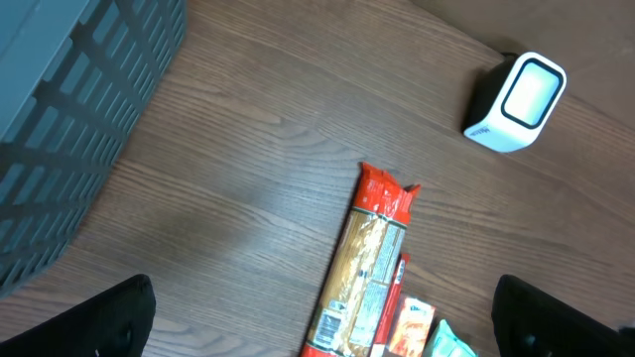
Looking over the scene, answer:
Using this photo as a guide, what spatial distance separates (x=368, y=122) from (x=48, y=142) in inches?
14.32

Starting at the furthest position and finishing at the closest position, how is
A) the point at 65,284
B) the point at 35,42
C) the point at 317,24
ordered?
the point at 317,24 → the point at 65,284 → the point at 35,42

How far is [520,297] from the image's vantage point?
0.259 ft

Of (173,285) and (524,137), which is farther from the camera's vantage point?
(524,137)

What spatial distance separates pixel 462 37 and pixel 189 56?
0.420 meters

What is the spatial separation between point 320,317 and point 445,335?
18.8 cm

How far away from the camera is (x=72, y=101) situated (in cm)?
19.9

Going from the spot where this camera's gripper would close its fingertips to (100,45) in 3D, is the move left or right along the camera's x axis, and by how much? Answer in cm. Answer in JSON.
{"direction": "left", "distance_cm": 13.6}

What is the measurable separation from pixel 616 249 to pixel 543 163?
0.734 ft

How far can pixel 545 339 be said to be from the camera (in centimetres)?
6.9

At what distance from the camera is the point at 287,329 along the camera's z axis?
0.418 m

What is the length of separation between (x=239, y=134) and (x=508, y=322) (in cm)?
37.9

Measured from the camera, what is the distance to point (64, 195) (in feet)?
0.851

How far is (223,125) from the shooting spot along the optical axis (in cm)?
41.1

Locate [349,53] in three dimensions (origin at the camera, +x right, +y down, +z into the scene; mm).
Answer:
(43, -181, 464)

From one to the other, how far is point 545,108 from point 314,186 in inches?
13.74

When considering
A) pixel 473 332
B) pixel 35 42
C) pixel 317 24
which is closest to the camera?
pixel 35 42

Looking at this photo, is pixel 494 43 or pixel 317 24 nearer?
pixel 317 24

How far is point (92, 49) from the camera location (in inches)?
7.54

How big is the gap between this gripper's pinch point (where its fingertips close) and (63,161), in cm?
22.8

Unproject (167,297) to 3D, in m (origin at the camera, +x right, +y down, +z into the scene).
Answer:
(-0.182, 0.142, 0.382)

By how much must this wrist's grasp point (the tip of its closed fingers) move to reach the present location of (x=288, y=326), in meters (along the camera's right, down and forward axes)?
(-0.040, 0.159, 0.323)

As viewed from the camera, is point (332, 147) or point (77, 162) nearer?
point (77, 162)

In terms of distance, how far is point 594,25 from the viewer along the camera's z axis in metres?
0.431

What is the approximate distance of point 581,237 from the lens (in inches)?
22.07

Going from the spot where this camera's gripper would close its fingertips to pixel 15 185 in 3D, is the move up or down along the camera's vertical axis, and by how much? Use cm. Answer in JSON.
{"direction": "up", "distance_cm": 3.0}

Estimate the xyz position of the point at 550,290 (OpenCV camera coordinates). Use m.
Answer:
(0.387, 0.187, 0.535)
